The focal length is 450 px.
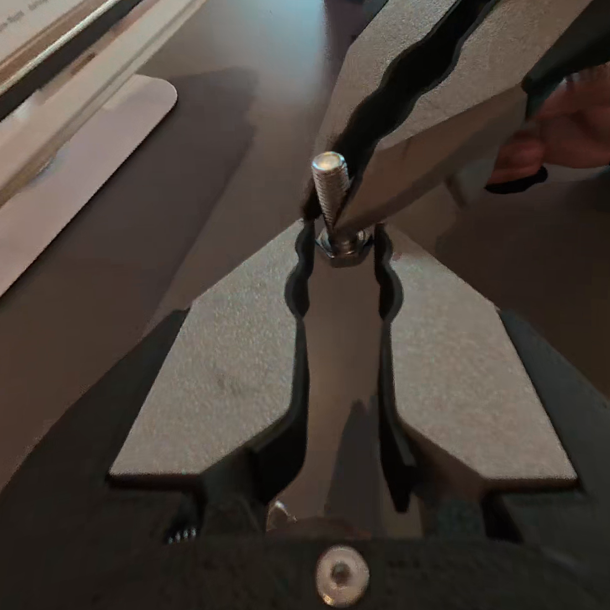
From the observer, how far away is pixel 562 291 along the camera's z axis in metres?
0.221

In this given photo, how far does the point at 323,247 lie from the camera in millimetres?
141

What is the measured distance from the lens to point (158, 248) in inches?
10.38

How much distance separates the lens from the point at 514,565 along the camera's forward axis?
5.2cm

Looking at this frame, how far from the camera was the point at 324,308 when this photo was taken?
0.761ft

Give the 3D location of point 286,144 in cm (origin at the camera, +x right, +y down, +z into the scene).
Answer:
(-1.1, -11.4, 30.1)

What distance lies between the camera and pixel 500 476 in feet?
0.209

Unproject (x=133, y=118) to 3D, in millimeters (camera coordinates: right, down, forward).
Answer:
(-121, -138, 323)

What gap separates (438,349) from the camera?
84 millimetres

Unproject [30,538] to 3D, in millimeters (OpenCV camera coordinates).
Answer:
(-34, 29, 64)

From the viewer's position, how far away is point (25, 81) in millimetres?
190

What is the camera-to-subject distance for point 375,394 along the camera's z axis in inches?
8.11
